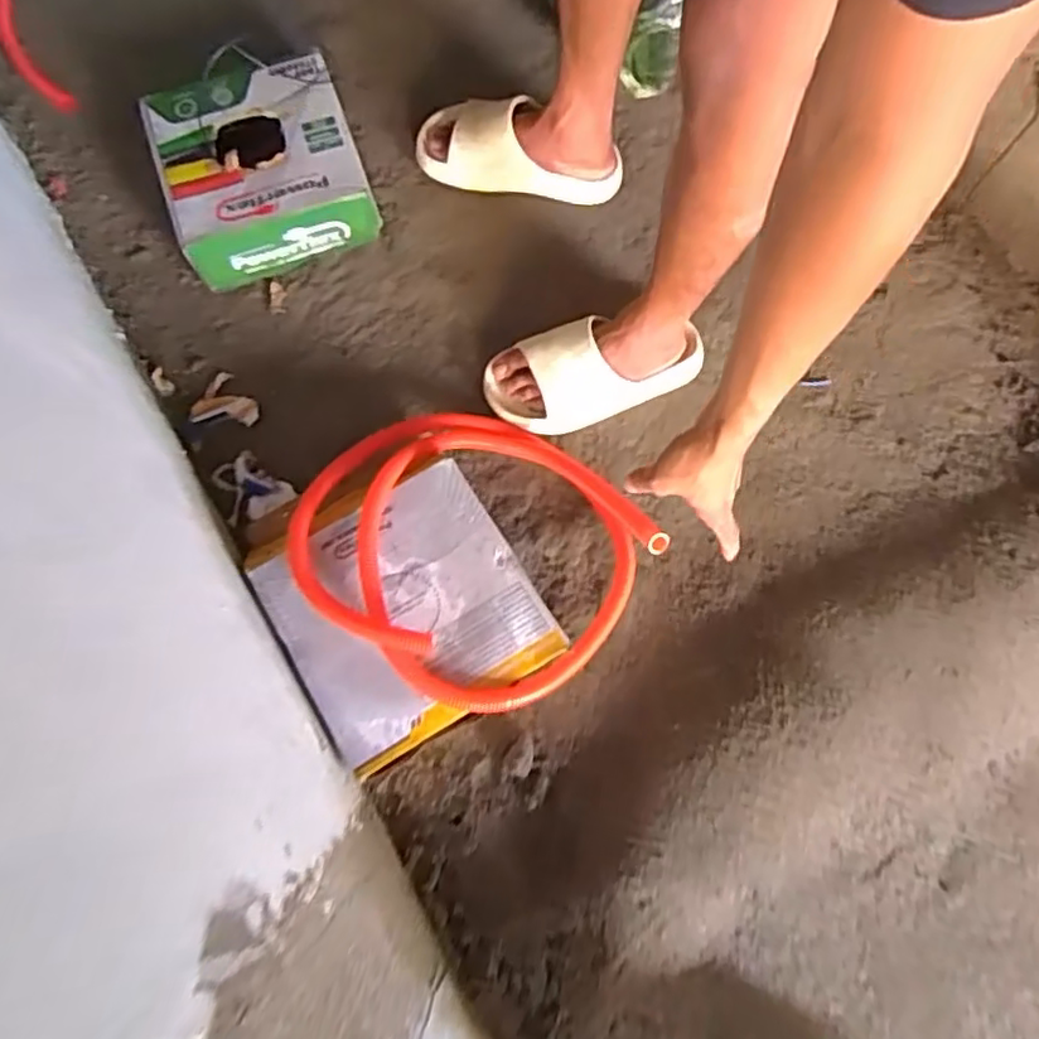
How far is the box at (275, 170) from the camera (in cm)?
96.9
